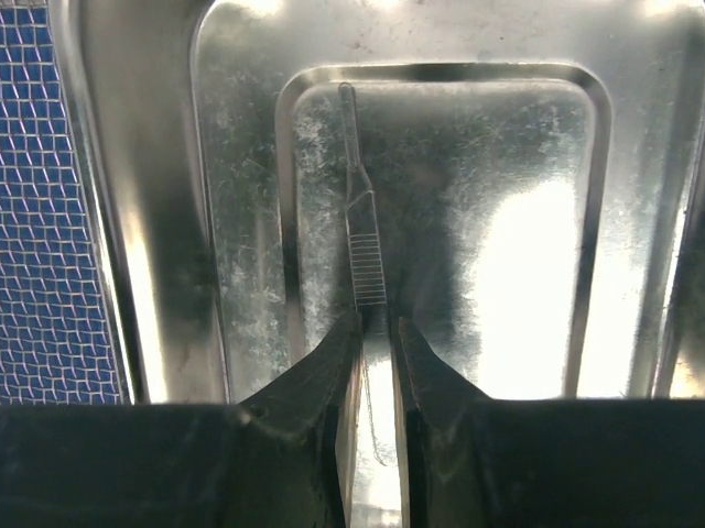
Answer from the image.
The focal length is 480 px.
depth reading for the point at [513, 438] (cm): 3.2
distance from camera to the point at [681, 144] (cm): 12.5
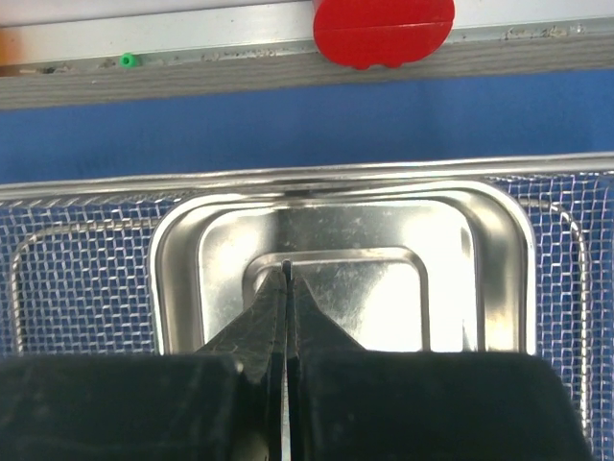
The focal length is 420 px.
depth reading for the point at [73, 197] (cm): 15.7
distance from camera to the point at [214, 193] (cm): 16.4
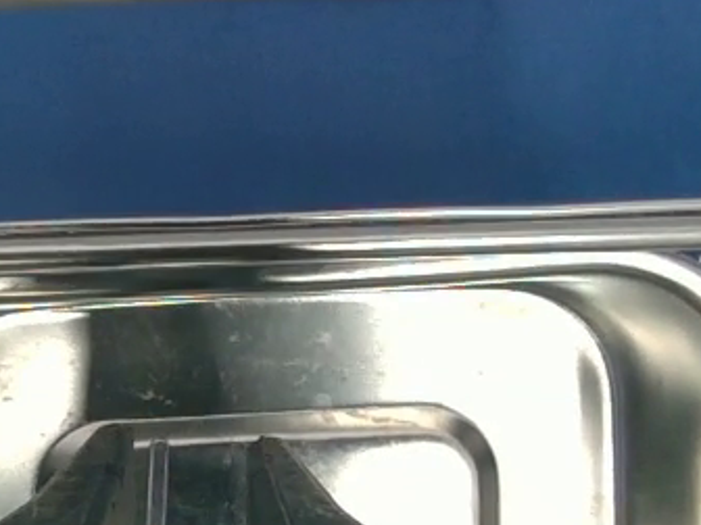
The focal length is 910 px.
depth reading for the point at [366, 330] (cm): 18.6
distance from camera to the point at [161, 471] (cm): 17.7
